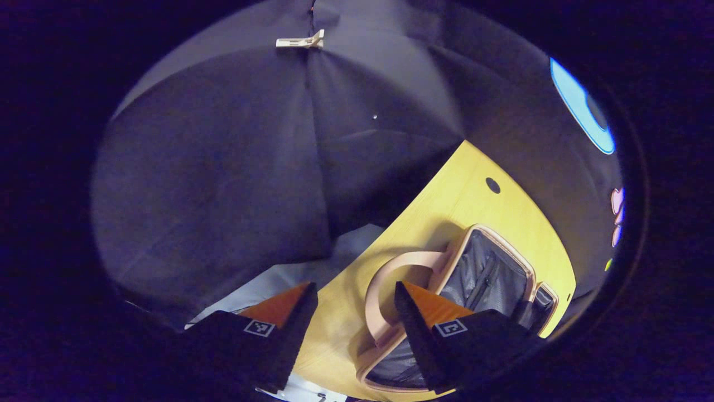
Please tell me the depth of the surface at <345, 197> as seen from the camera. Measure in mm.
562 millimetres
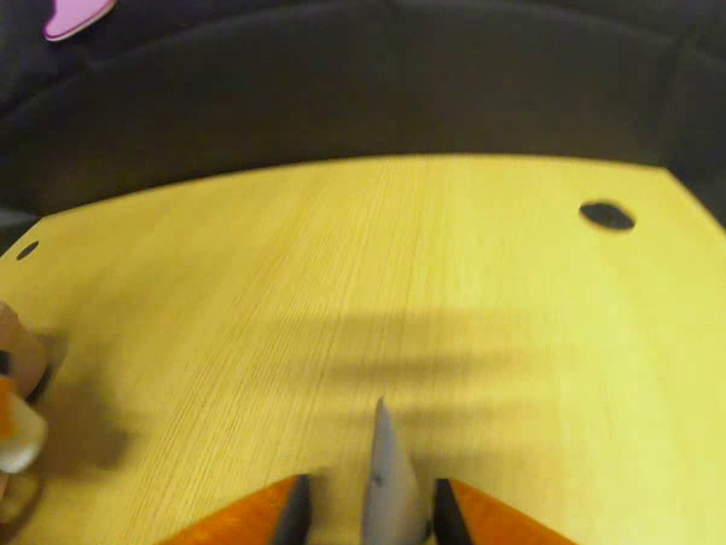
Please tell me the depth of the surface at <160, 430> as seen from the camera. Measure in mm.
204 millimetres
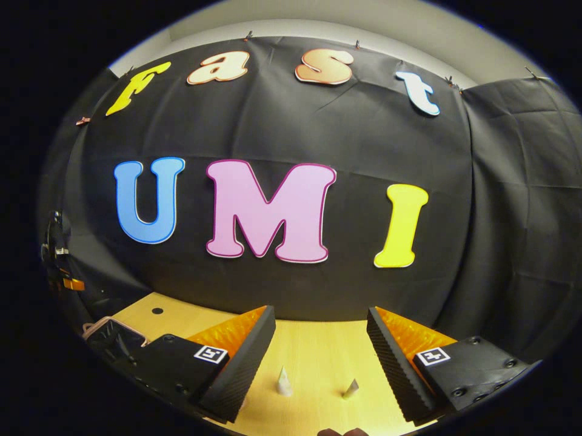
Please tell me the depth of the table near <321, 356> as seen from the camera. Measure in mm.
438 millimetres
